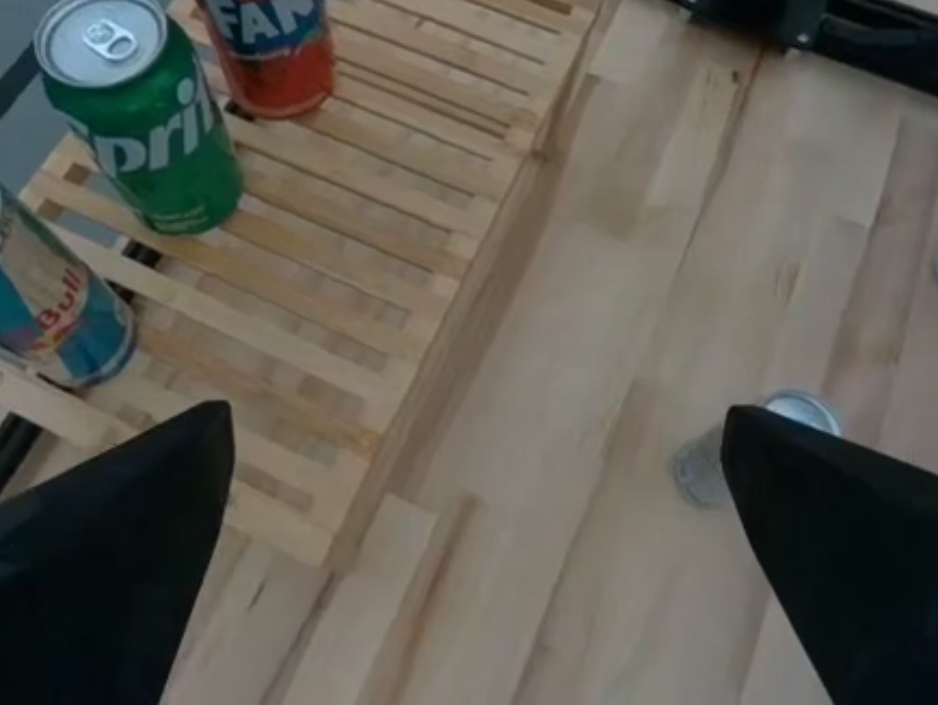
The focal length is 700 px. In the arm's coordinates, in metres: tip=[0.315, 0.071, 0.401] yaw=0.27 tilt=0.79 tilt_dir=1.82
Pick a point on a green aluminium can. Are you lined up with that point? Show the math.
Green aluminium can: pixel (128, 91)
Spot straight below the gripper: (437, 608)
Gap right in the image ≈ -0.131 m
Gap up in the image ≈ 0.177 m
Image right, in the arm's axes = (cos(yaw), sin(yaw)) = (cos(0.27), sin(0.27)) = (0.964, 0.267)
Image up, in the arm's axes = (-sin(yaw), cos(yaw)) = (-0.267, 0.964)
Move = gap right × image right + gap up × image up = -0.131 × (0.964, 0.267) + 0.177 × (-0.267, 0.964) = (-0.174, 0.136) m
Goal = tip + move = (0.315, 0.071) + (-0.174, 0.136) = (0.141, 0.207) m
Distance to move = √((-0.174)² + 0.136²) = 0.221 m
Lined up (within 0.02 m)? 0.221 ≥ 0.02, so no
